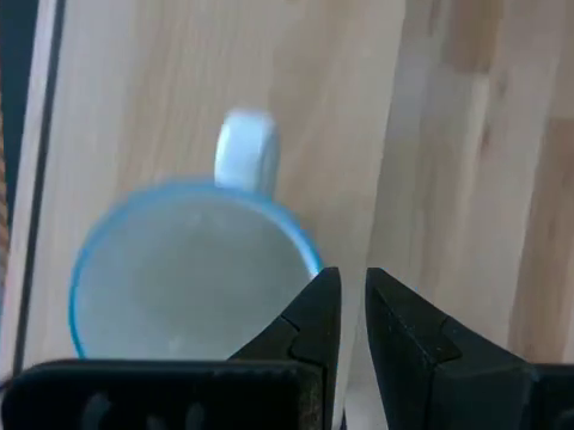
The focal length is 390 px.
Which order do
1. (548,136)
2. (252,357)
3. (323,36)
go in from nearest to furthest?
(252,357), (323,36), (548,136)

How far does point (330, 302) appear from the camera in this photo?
0.265 feet

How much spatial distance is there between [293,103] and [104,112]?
110mm

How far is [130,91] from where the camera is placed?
0.765 ft

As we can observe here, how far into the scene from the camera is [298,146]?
0.747 feet

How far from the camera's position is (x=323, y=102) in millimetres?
226

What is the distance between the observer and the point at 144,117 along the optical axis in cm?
23.3

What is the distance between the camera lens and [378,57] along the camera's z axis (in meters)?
0.22

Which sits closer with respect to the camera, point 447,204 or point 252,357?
point 252,357

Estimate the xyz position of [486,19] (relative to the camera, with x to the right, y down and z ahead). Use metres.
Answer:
(0.140, -0.138, 0.260)

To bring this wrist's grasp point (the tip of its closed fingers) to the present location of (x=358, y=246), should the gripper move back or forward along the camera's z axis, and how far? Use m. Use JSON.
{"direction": "forward", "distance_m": 0.119}

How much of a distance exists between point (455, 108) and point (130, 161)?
21.6cm

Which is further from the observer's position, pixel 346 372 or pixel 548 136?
pixel 548 136

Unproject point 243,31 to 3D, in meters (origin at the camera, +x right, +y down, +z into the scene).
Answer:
(-0.025, -0.106, 0.228)

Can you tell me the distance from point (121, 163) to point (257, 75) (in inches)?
3.71

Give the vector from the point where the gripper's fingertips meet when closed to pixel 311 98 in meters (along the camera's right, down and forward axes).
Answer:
(-0.005, -0.088, 0.118)

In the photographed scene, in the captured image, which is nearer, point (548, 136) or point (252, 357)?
point (252, 357)

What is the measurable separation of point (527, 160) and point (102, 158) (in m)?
0.28

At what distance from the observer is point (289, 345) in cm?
6.3

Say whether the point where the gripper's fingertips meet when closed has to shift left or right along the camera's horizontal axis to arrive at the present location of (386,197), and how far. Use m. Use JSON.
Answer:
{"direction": "right", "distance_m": 0.051}

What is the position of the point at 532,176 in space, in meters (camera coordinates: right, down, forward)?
(0.176, -0.028, 0.261)

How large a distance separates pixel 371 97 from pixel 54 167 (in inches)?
7.46

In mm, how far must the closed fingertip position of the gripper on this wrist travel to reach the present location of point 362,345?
185

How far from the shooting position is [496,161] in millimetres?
263

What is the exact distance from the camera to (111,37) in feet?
0.76

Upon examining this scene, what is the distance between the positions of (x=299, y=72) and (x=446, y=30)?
0.12 metres

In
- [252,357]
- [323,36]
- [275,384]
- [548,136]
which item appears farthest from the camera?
[548,136]
